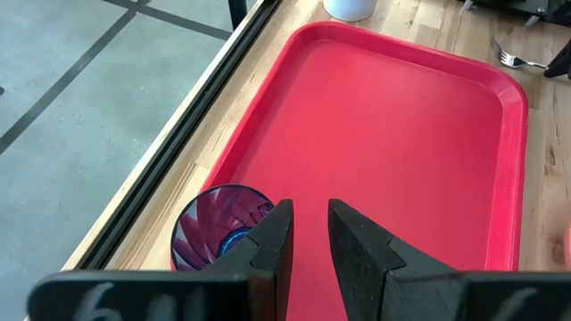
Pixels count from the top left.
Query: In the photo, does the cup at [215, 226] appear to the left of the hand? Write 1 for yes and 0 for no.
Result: 1
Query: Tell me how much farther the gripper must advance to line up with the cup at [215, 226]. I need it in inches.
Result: Approximately 4.9 inches.
